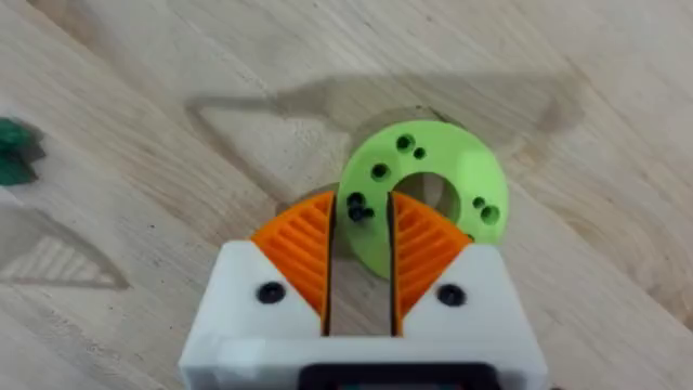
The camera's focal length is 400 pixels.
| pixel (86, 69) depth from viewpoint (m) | 0.210 |
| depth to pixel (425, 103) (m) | 0.216 |
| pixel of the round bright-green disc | (427, 185) |
